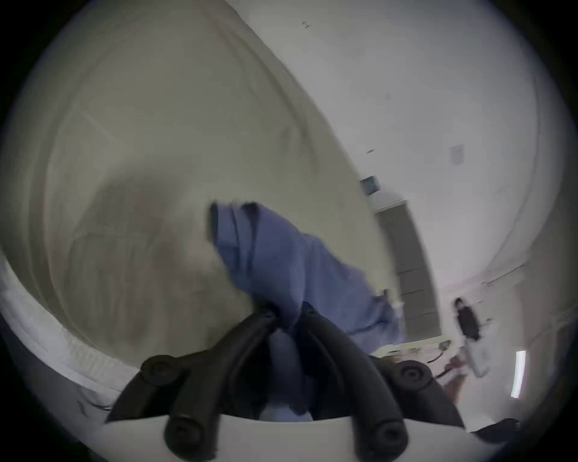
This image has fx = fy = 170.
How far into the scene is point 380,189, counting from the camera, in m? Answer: 1.348 m, roughly.
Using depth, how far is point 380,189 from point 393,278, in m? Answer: Straight line: 0.806 m.
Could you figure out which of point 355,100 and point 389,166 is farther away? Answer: That would be point 389,166.
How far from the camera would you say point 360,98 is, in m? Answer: Close to 0.801 m.
